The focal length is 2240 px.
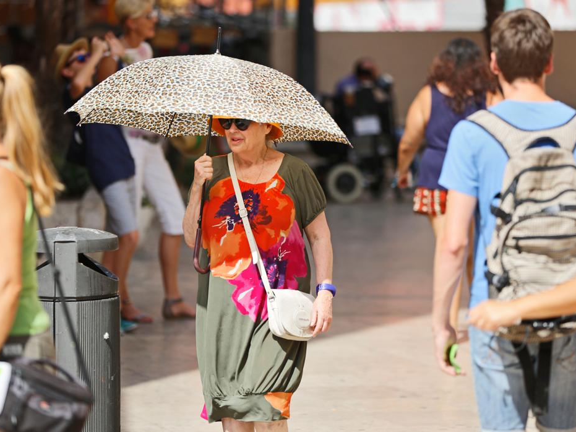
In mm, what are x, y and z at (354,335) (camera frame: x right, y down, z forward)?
(459, 825, 15493)

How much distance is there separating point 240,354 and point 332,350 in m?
6.19

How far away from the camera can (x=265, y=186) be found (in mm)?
8562

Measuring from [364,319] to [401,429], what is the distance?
543cm

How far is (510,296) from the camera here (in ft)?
22.3

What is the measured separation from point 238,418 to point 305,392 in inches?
161

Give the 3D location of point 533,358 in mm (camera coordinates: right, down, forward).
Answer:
(768, 446, 6994)

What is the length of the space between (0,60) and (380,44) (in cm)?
1785

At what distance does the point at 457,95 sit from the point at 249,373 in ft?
20.4

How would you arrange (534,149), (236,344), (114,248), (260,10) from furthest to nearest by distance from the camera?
(260,10)
(114,248)
(236,344)
(534,149)

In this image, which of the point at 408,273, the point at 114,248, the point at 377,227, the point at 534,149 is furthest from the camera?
the point at 377,227

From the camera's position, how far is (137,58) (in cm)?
1570

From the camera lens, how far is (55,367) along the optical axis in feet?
20.8

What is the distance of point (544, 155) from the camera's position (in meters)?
6.82

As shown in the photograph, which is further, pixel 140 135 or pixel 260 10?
pixel 260 10

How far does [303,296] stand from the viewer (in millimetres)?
8399

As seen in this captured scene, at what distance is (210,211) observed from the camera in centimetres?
860

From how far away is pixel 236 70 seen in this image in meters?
8.69

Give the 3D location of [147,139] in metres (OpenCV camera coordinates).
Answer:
(-0.98, -0.53, 15.55)

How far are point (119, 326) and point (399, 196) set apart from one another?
22.1 meters

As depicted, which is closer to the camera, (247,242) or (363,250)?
(247,242)

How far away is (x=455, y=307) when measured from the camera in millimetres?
14667
